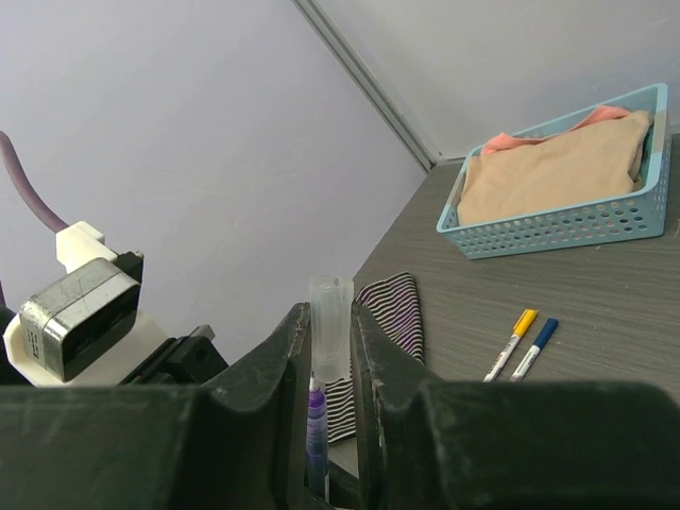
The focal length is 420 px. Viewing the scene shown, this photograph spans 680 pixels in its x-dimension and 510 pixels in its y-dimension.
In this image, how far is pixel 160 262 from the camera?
2.540ft

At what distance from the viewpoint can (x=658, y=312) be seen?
0.44 meters

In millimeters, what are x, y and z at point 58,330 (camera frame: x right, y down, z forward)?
(-108, 28, 162)

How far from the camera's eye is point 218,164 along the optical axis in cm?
80.5

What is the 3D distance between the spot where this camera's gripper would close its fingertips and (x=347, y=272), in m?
0.82

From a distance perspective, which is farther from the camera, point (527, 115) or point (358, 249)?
point (358, 249)

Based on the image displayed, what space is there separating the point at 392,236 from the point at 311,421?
0.78m

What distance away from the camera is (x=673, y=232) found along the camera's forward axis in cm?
48.5

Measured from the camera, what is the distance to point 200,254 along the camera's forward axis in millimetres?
807

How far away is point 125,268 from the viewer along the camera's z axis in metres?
0.20

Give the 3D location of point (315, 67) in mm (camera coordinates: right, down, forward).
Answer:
(-41, -408, 880)

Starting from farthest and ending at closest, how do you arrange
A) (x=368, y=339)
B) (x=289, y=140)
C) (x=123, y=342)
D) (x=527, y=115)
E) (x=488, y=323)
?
1. (x=289, y=140)
2. (x=527, y=115)
3. (x=488, y=323)
4. (x=123, y=342)
5. (x=368, y=339)

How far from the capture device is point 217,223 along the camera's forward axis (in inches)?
32.16

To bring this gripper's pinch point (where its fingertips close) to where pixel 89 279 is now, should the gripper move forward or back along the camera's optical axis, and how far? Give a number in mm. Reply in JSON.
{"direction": "forward", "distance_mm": 30}

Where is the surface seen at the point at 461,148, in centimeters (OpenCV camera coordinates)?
(28.7, -25.2, 93.8)

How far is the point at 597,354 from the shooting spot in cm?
45.2

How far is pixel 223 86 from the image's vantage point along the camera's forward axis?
0.80 meters

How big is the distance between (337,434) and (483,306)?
28.5cm

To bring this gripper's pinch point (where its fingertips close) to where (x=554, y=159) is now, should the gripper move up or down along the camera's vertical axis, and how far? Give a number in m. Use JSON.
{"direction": "up", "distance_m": 0.163}

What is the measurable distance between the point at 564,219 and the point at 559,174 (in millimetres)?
85

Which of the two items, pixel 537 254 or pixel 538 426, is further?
pixel 537 254

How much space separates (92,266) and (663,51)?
0.70 meters

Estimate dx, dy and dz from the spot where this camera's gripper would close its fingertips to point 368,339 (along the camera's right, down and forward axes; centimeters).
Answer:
(1.1, 0.2, -4.5)

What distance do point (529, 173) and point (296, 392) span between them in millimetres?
640

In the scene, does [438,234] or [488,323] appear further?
[438,234]

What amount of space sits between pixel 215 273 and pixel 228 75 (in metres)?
0.38

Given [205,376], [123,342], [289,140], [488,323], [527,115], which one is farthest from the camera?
[289,140]
